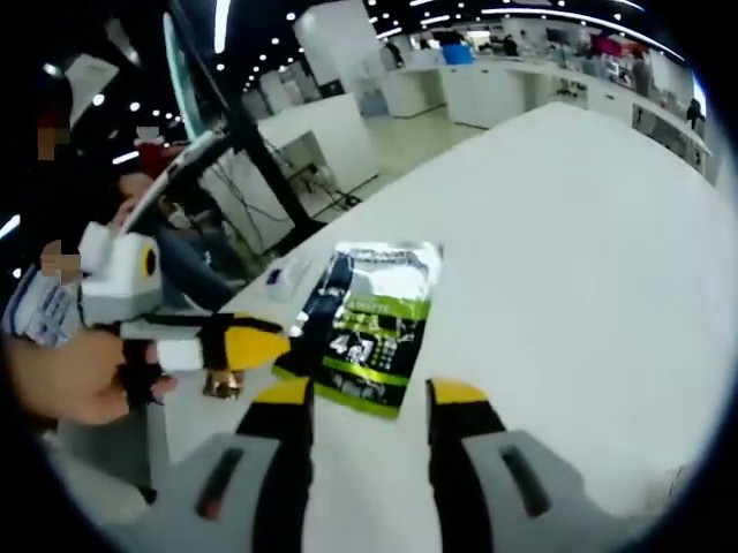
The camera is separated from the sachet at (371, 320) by 0.193 metres.
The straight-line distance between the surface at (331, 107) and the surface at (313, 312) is 1.703 metres.
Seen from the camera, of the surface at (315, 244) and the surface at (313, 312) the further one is the surface at (315, 244).
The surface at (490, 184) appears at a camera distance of 0.258 metres.
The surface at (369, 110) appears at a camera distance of 3.329 metres.
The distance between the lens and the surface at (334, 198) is 1.795 metres.
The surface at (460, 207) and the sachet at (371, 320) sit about 0.158 metres from each other.
